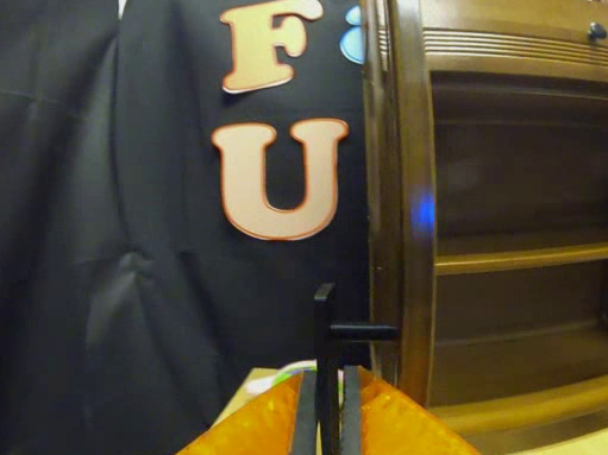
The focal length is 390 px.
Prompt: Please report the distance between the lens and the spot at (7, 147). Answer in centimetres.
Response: I'd estimate 53.8 centimetres.

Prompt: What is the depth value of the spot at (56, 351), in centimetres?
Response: Roughly 62.7 centimetres.

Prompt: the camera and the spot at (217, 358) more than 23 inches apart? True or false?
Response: True

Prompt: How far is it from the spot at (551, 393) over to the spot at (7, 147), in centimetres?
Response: Just about 109.5 centimetres.

